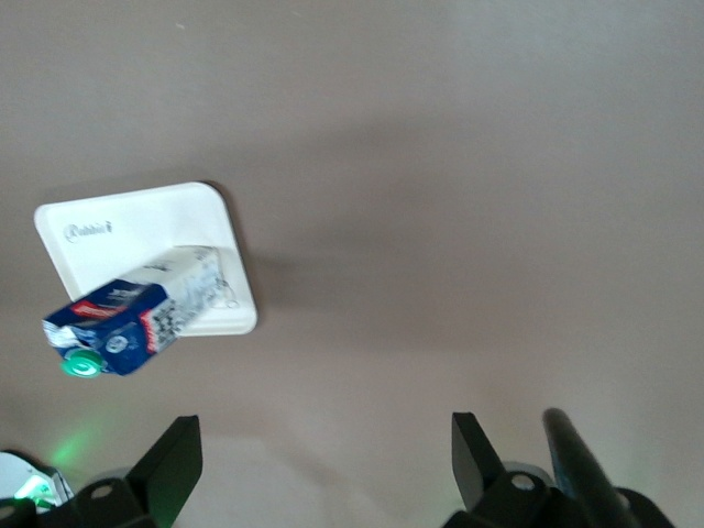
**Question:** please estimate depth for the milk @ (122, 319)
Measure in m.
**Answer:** around 0.41 meters

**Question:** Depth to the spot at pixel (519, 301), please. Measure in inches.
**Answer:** around 20 inches

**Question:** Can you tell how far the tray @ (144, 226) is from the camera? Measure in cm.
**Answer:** around 56 centimeters

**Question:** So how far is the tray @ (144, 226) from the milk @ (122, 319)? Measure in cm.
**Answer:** around 20 centimeters

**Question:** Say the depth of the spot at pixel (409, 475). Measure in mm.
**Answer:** around 662 millimeters

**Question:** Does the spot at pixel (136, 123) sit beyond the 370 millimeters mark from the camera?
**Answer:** yes

